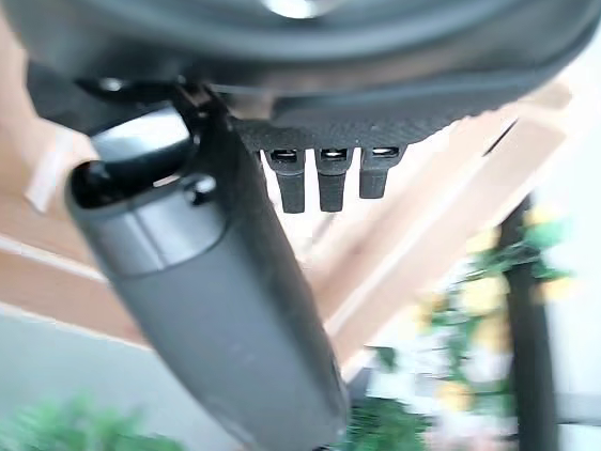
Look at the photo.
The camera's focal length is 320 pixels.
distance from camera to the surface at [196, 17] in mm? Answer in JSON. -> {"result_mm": 42}
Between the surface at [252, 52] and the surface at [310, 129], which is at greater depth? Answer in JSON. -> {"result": "surface at [310, 129]"}
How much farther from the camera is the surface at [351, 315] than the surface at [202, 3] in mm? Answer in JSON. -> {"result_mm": 306}
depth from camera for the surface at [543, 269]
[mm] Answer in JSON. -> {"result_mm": 231}
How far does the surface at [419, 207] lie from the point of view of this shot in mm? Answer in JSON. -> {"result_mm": 322}
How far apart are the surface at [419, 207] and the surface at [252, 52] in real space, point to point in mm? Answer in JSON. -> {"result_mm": 303}
